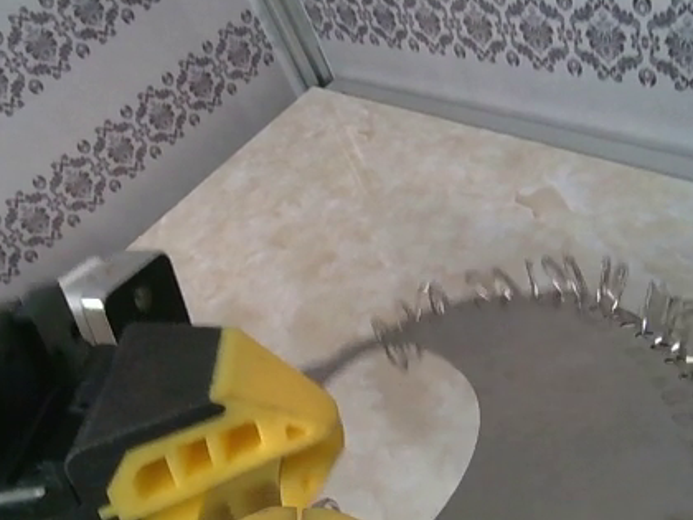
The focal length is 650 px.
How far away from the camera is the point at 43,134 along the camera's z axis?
0.653 m

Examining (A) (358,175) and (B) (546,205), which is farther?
(A) (358,175)

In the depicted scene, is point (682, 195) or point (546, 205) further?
point (546, 205)

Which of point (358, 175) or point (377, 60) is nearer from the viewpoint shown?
point (358, 175)

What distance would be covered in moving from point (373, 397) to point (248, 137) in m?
0.465

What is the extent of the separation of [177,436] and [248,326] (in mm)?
388

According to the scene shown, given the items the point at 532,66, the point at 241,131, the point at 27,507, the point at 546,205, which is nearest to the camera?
the point at 27,507

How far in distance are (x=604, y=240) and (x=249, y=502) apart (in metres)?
0.361

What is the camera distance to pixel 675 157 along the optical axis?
491mm

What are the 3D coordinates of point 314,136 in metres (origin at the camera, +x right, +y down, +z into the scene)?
(-0.035, -0.132, 0.702)

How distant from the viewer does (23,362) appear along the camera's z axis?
0.547 feet

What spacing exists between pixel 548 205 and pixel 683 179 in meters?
0.089

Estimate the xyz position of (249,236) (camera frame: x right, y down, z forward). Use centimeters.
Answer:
(-9.3, -2.2, 61.9)

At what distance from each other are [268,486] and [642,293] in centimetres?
32.4

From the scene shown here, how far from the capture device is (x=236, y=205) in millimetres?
668

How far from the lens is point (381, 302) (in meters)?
0.494

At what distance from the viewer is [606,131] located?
1.778 ft

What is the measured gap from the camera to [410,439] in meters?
0.404

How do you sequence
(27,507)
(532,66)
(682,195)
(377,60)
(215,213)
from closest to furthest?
(27,507) → (682,195) → (532,66) → (215,213) → (377,60)

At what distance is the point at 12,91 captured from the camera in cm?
62.1

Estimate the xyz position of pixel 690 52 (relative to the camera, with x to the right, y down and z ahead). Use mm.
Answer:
(226, -137, 451)

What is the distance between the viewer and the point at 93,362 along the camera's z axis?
18.7cm

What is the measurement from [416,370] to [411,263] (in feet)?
0.339
